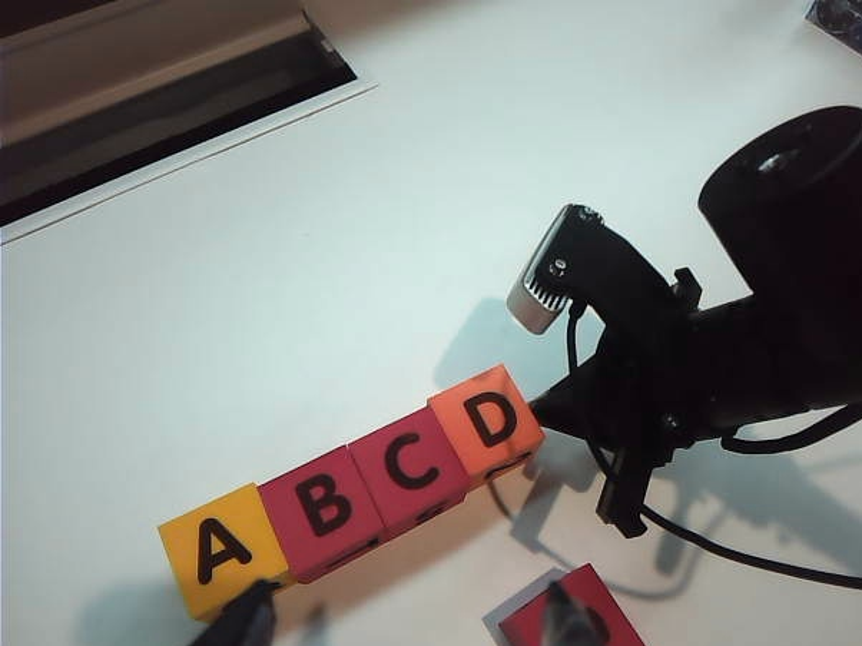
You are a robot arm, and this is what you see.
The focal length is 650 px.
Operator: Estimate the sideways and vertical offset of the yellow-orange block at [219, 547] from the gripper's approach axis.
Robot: 11.8 centimetres left and 16.8 centimetres down
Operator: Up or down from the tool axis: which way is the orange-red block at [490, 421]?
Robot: down
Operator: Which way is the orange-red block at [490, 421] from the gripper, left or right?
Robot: right
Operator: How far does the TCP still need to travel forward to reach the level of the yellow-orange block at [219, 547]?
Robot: 17.2 centimetres
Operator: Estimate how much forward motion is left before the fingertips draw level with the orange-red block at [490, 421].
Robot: 23.5 centimetres
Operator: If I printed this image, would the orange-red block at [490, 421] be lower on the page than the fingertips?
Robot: no
